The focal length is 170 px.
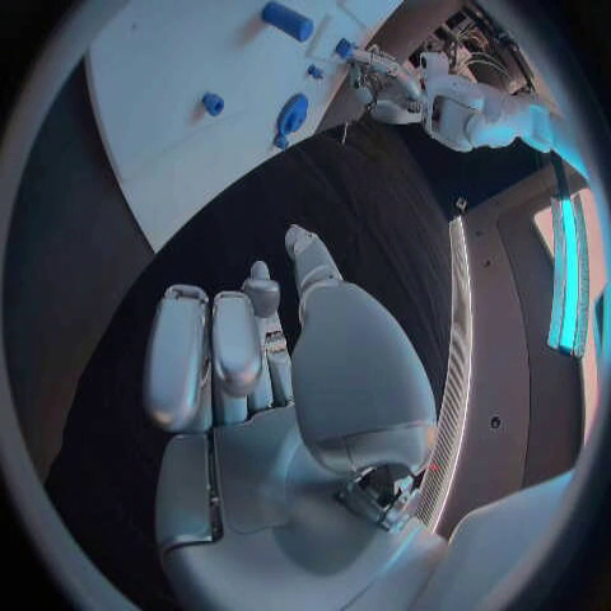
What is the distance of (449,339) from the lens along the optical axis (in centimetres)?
155.9

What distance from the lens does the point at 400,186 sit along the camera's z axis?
4.329ft

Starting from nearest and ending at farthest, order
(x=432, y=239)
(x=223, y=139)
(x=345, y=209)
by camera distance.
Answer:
1. (x=223, y=139)
2. (x=345, y=209)
3. (x=432, y=239)

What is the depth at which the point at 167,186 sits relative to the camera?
4.80 inches

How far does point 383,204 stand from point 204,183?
123.0 centimetres

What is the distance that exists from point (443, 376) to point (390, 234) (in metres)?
1.328

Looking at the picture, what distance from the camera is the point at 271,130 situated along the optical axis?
0.207 meters

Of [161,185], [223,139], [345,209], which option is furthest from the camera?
[345,209]

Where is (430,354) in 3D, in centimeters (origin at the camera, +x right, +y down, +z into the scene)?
(109.9, 33.9, 120.7)

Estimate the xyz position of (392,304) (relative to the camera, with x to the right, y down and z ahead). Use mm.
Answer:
(549, 0, 961)

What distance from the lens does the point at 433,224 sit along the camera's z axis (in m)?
1.708

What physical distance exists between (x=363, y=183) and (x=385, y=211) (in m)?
0.231

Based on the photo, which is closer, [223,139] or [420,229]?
[223,139]

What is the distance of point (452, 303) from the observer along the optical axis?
68.91 inches

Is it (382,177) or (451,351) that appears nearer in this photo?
(382,177)

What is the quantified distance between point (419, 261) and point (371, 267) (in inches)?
29.95

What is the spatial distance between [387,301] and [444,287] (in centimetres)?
138.3

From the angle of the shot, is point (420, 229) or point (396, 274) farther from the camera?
point (420, 229)

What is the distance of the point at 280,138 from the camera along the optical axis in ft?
0.749

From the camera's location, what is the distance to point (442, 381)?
1.333m

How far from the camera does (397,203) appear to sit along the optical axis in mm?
1214

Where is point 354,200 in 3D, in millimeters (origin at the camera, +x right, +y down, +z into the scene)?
(301, -479, 895)

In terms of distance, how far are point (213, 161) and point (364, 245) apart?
857mm
